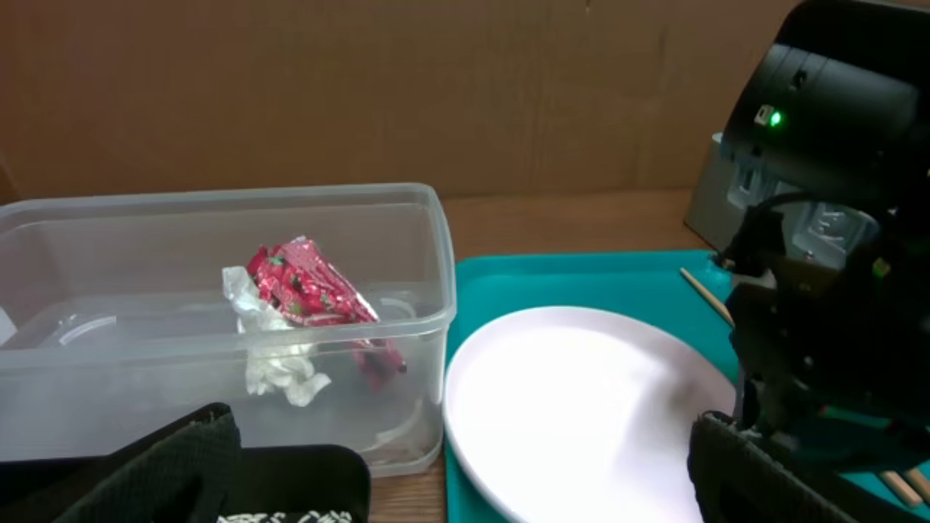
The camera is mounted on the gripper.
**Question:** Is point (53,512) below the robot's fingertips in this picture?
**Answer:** yes

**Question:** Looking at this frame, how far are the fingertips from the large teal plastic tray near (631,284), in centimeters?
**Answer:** 37.3 cm

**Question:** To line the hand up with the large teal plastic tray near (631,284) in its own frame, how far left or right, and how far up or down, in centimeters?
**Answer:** right: 15.2 cm, down: 13.7 cm

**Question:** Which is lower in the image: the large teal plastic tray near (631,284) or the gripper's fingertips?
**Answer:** the gripper's fingertips

